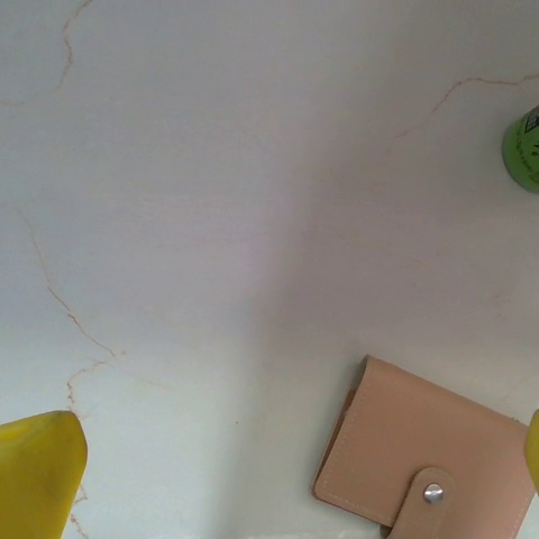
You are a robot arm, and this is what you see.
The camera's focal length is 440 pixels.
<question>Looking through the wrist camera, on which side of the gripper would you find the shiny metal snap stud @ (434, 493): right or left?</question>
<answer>right</answer>
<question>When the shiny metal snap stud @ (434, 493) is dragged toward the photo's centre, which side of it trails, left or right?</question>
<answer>right</answer>
